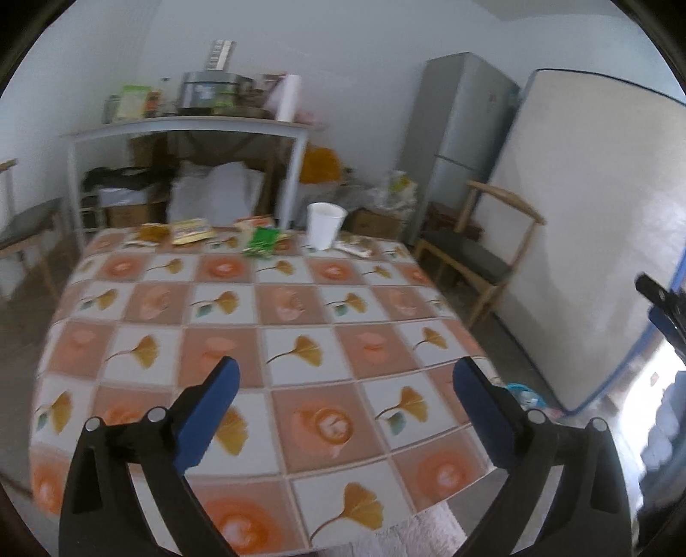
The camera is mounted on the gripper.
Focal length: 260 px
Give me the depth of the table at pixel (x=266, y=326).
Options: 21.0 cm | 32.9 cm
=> 32.9 cm
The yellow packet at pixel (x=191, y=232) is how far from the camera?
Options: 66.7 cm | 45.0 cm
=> 45.0 cm
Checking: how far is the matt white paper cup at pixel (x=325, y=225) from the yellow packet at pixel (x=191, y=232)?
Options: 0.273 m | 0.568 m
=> 0.273 m
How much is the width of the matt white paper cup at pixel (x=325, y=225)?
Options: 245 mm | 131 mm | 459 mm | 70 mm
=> 70 mm
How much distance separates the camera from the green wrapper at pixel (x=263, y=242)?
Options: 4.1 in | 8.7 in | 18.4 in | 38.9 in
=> 18.4 in
